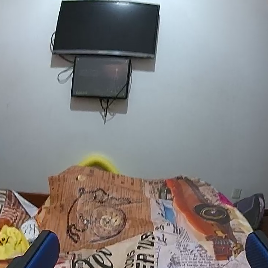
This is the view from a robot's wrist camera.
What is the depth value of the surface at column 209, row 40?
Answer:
1.61 m
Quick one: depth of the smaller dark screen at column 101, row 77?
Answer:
1.51 m
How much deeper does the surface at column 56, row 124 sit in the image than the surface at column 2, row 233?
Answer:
0.99 m
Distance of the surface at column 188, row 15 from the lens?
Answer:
1.57 m
